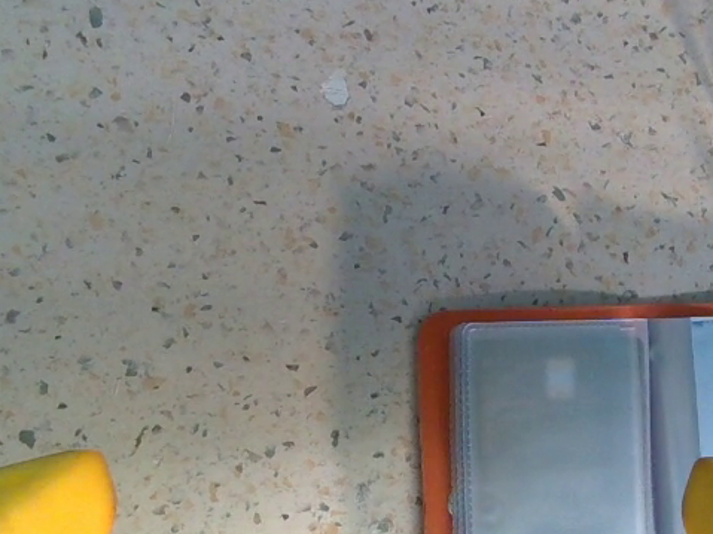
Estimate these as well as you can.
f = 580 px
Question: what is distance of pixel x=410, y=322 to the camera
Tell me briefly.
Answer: Along the camera's viewing axis, pixel x=410, y=322 is 16.0 cm out.

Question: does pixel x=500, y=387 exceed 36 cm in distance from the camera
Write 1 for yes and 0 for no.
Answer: 0

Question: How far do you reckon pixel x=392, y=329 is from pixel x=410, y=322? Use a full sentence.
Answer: Pixel x=410, y=322 lies at a distance from pixel x=392, y=329 of about 0.6 cm.

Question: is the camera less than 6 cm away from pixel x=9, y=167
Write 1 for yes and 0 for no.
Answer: 0

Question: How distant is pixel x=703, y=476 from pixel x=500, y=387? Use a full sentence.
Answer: Taking depth into account, pixel x=500, y=387 and pixel x=703, y=476 are 6.6 cm apart.

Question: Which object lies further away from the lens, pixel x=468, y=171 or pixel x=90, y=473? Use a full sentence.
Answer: Checking pixel x=468, y=171 against pixel x=90, y=473, the farther from the camera turns out to be pixel x=468, y=171.

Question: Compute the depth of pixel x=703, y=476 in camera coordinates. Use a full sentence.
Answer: From the viewpoint of this photo, pixel x=703, y=476 is 8.6 cm away.

